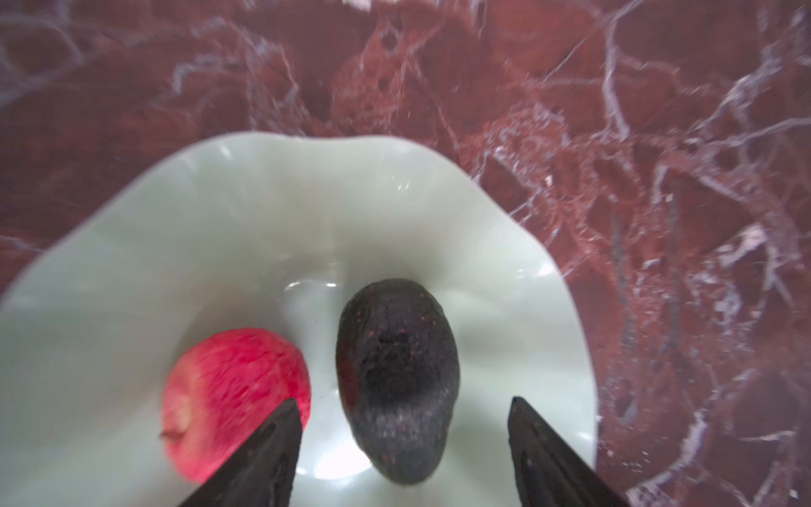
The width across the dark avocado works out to 5.0 cm.
